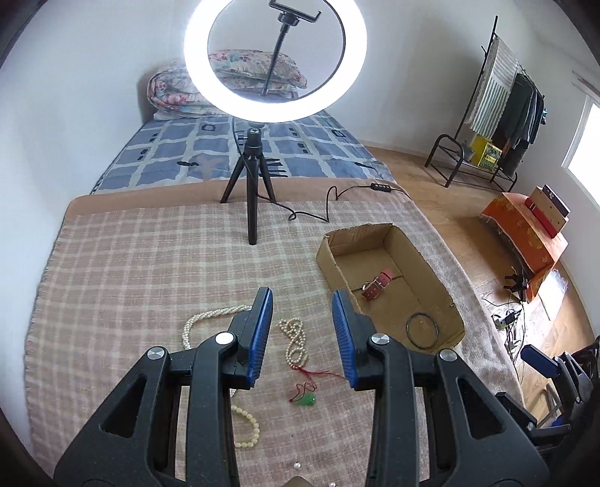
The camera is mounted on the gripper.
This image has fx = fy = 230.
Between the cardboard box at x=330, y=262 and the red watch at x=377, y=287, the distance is 8.4cm.
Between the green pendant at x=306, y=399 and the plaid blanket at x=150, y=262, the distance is 33.3cm.
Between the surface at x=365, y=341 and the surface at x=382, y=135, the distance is 203.2cm.
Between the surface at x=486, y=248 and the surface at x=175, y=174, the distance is 167.9cm.
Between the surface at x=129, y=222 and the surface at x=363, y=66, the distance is 170.1cm.
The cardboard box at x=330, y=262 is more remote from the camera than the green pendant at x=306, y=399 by 10.4cm.
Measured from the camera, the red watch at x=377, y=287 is 34.3cm away.
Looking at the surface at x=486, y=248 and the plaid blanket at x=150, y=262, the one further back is the surface at x=486, y=248.
